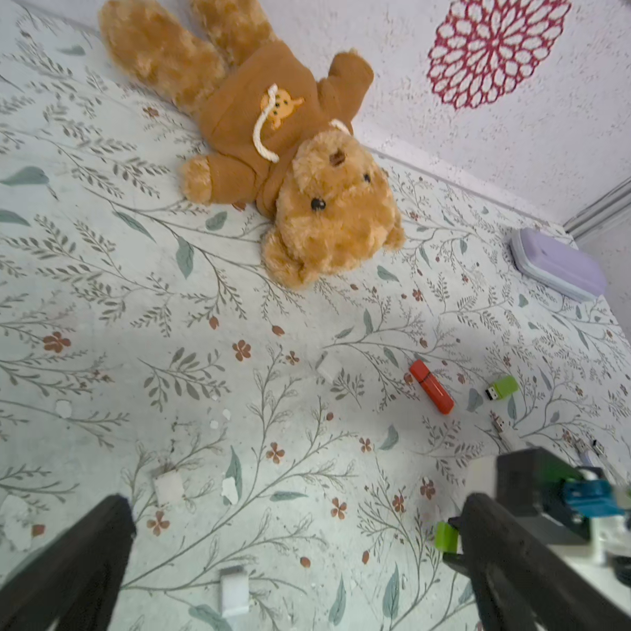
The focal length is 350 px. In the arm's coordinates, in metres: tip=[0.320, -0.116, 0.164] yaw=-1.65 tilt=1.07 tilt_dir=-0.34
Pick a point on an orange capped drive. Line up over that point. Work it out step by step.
Orange capped drive: at (433, 386)
Going straight down, the gripper lands at: (195, 529)
Offset right in the image ≈ 0.213 m
Offset up in the image ≈ 0.115 m
Image right, in the arm's axes = (cos(yaw), sin(yaw)) = (cos(-1.65), sin(-1.65)) = (-0.079, -0.997)
Image up, in the arm's axes = (-sin(yaw), cos(yaw)) = (0.997, -0.079)
Move = offset right * image right + offset up * image up = 0.213 * (-0.079, -0.997) + 0.115 * (0.997, -0.079) = (0.098, -0.221) m
Goal = tip + move = (0.320, -0.116) + (0.098, -0.221) = (0.418, -0.337) m
Length of the move = sqrt(0.098^2 + (-0.221)^2) = 0.242 m
Lined up before the move (within 0.02 m)? 0.242 >= 0.02, so no
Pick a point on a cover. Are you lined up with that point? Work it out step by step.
Cover: at (446, 535)
Going straight down, the gripper lands at: (195, 529)
Offset right in the image ≈ 0.179 m
Offset up in the image ≈ -0.005 m
Image right, in the arm's axes = (cos(yaw), sin(yaw)) = (cos(-1.65), sin(-1.65)) = (-0.079, -0.997)
Image up, in the arm's axes = (-sin(yaw), cos(yaw)) = (0.997, -0.079)
Move = offset right * image right + offset up * image up = 0.179 * (-0.079, -0.997) + (-0.005) * (0.997, -0.079) = (-0.019, -0.178) m
Goal = tip + move = (0.320, -0.116) + (-0.019, -0.178) = (0.301, -0.294) m
Length of the move = sqrt((-0.019)^2 + (-0.178)^2) = 0.179 m
Lined up (within 0.02 m)? 0.179 >= 0.02, so no
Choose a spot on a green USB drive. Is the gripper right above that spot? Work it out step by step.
Green USB drive: at (500, 388)
Going straight down, the gripper lands at: (195, 529)
Offset right in the image ≈ 0.322 m
Offset up in the image ≈ 0.131 m
Image right, in the arm's axes = (cos(yaw), sin(yaw)) = (cos(-1.65), sin(-1.65)) = (-0.079, -0.997)
Image up, in the arm's axes = (-sin(yaw), cos(yaw)) = (0.997, -0.079)
Move = offset right * image right + offset up * image up = 0.322 * (-0.079, -0.997) + 0.131 * (0.997, -0.079) = (0.105, -0.331) m
Goal = tip + move = (0.320, -0.116) + (0.105, -0.331) = (0.425, -0.447) m
Length of the move = sqrt(0.105^2 + (-0.331)^2) = 0.347 m
Lined up (within 0.02 m)? 0.347 >= 0.02, so no
